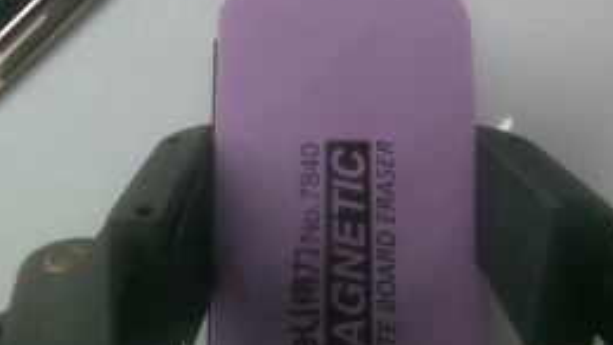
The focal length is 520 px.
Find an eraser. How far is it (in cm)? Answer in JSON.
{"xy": [349, 301], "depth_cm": 8.9}
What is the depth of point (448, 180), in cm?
9.1
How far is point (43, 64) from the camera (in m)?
0.134
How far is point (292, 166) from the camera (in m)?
0.092
